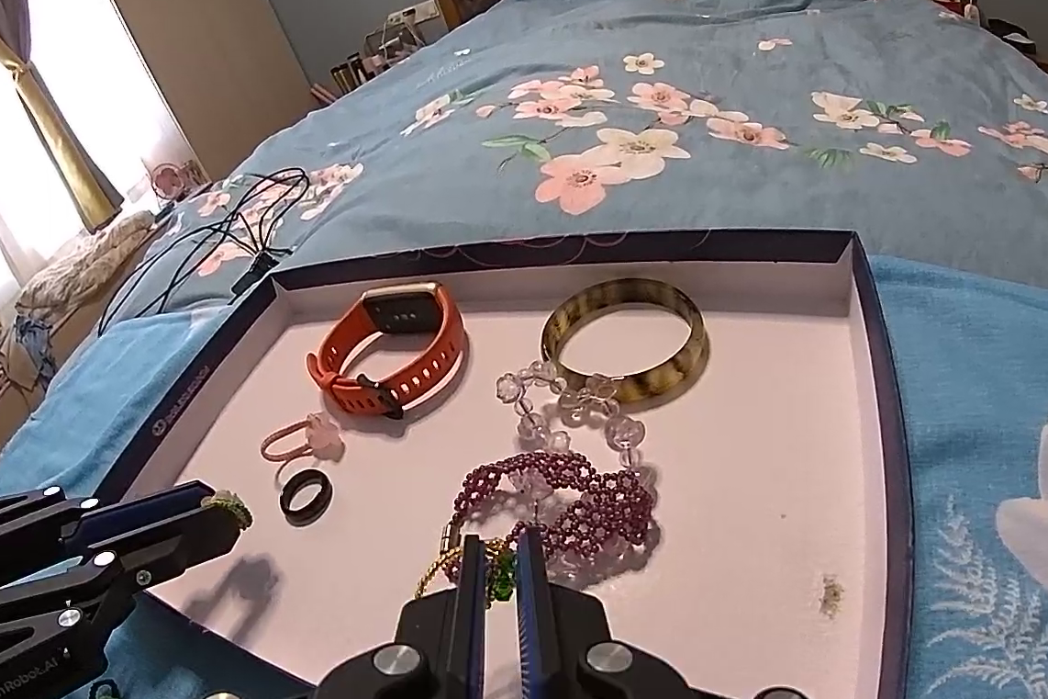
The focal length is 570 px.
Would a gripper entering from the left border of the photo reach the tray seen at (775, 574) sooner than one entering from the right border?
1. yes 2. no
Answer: 2
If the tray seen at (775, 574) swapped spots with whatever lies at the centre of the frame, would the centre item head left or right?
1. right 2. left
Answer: 1
